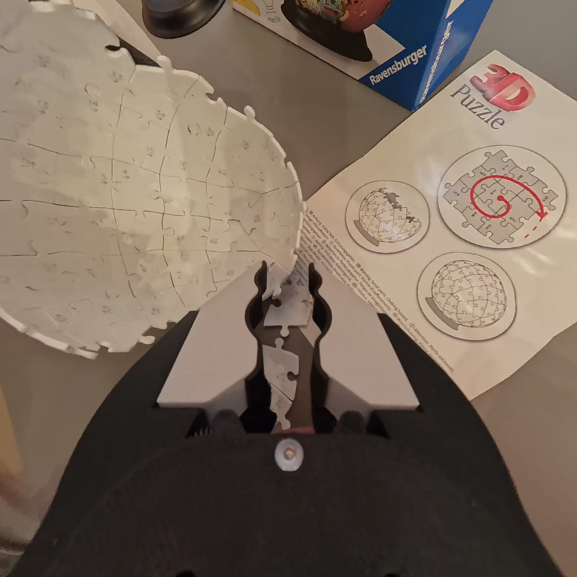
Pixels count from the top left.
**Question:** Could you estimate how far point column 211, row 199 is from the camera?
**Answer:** 150 mm

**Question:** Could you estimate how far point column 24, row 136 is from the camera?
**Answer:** 98 mm

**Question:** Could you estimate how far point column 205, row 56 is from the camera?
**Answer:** 210 mm

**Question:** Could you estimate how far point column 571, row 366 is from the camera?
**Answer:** 122 mm

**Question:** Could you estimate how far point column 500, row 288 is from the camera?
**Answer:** 134 mm

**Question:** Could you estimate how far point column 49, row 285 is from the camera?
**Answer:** 105 mm

